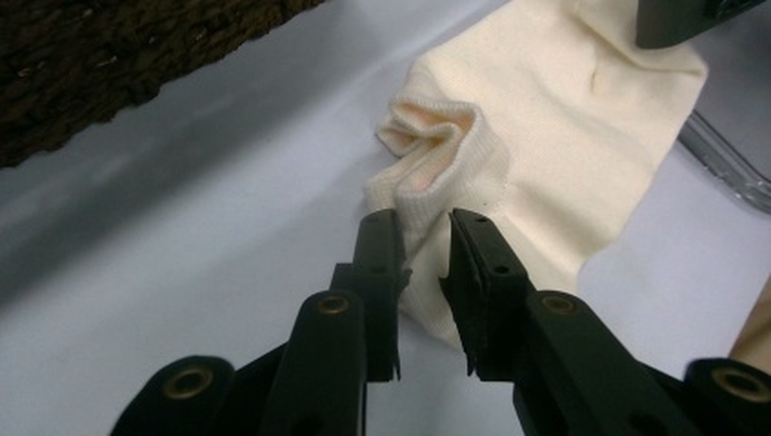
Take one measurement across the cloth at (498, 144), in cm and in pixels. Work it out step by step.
Actual size ≈ 8.2 cm
Edge pixels: (404, 86), (623, 222)
Size in pixels = √((623 - 404)² + (222 - 86)²) = 258 px
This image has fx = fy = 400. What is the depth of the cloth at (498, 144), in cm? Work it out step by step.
Distance = focal length · actual size / size in pixels = 400 · 8.2 / 258 = 12.7 cm
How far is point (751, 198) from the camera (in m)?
0.165
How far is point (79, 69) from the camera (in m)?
0.093
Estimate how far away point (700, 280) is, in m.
0.149
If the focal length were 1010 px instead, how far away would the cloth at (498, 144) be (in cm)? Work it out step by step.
Distance = focal length · actual size / size in pixels = 1010 · 8.2 / 258 = 32.1 cm
